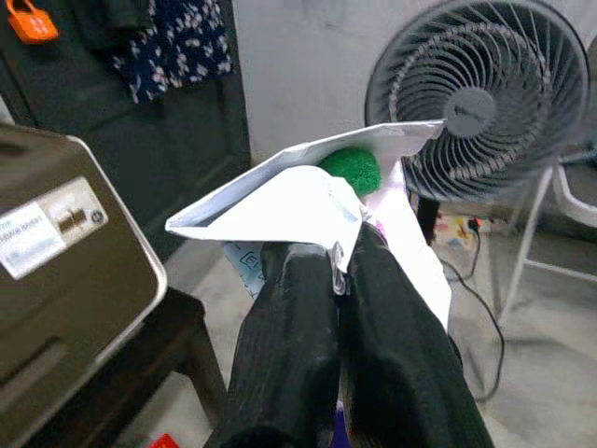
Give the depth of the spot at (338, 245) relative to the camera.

I'd estimate 3.0 inches.

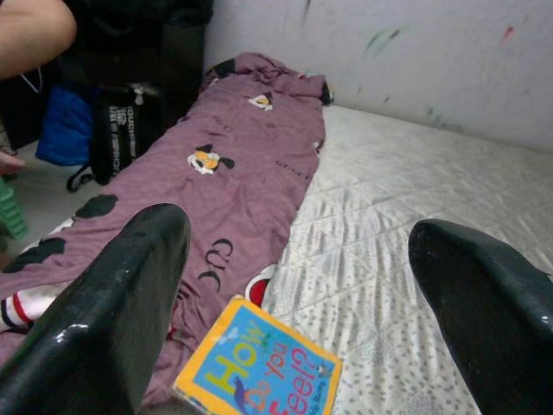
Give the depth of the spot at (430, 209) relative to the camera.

I'd estimate 34.9 inches.

